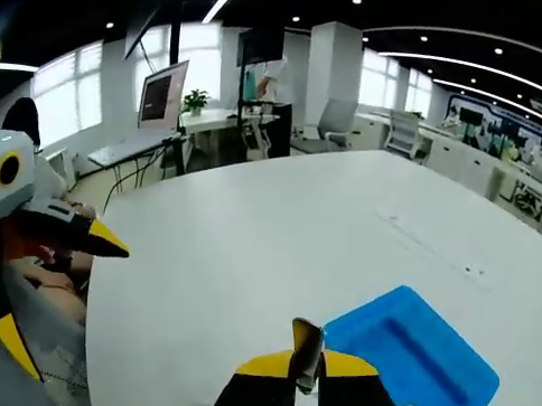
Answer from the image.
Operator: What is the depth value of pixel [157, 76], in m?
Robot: It's 0.729 metres away.
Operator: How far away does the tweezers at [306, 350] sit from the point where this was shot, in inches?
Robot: Close to 3.3 inches.
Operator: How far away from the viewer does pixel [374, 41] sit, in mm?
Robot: It's roughly 3617 millimetres from the lens.
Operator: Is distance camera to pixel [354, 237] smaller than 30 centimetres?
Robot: nope
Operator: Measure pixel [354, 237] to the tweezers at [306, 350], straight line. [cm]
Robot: Looks like 34.2 centimetres.
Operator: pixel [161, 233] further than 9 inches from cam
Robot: yep
